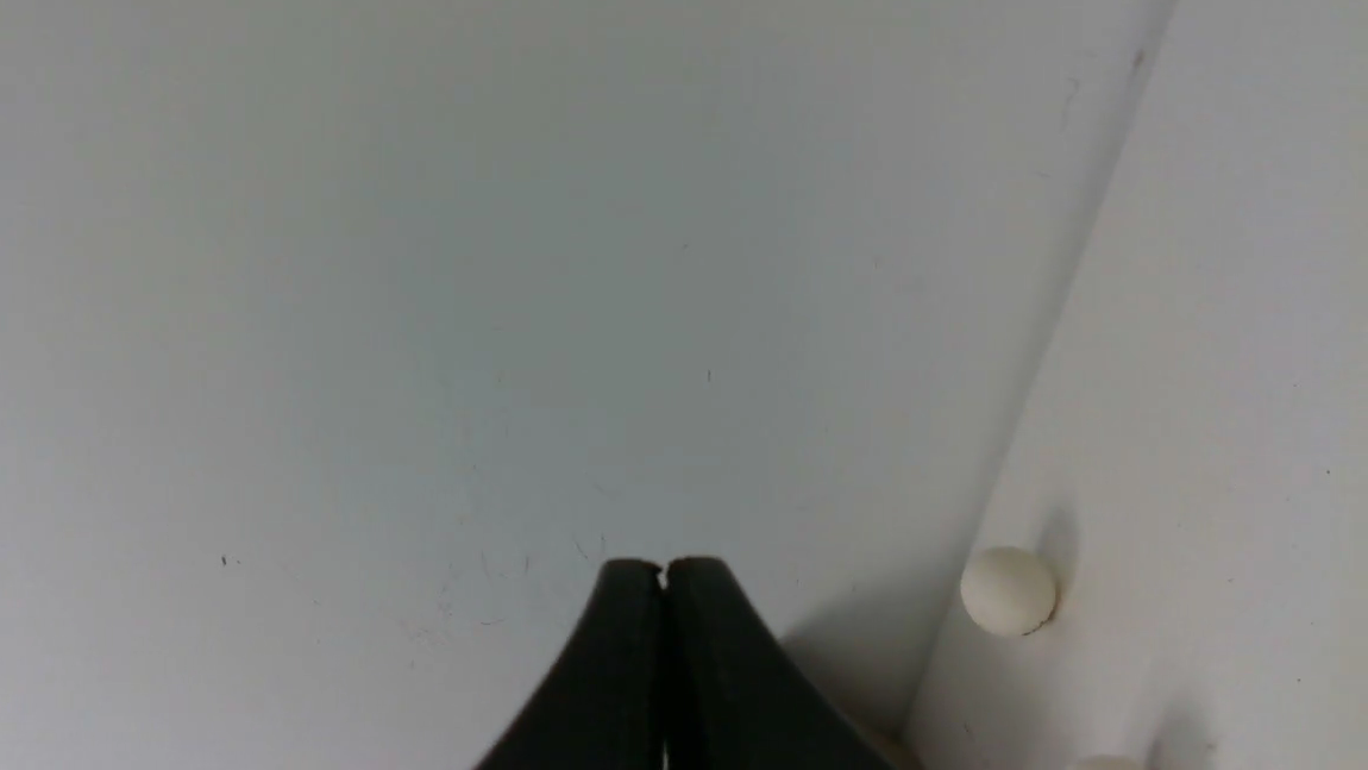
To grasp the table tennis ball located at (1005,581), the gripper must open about 42 millimeters.
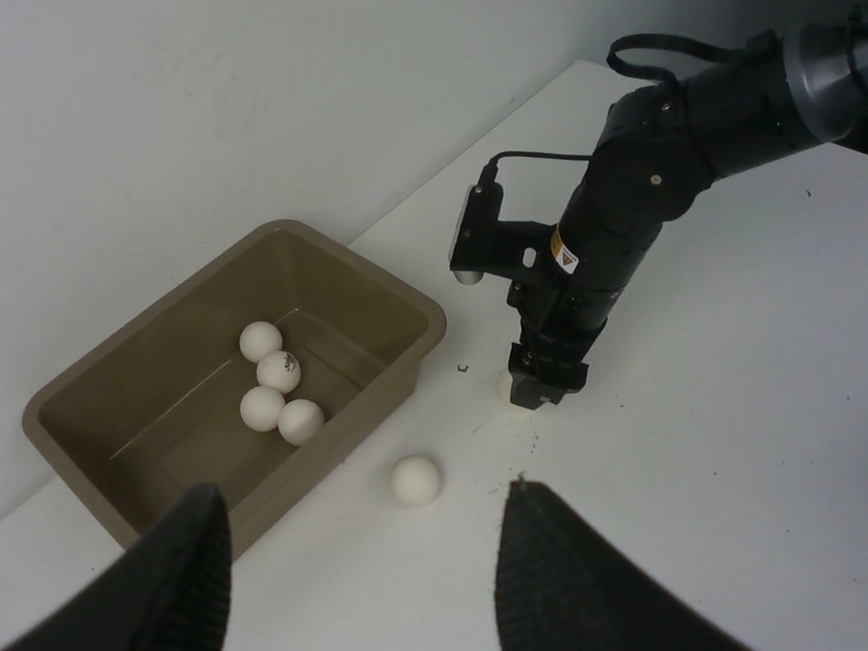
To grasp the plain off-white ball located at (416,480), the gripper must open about 38 millimeters.
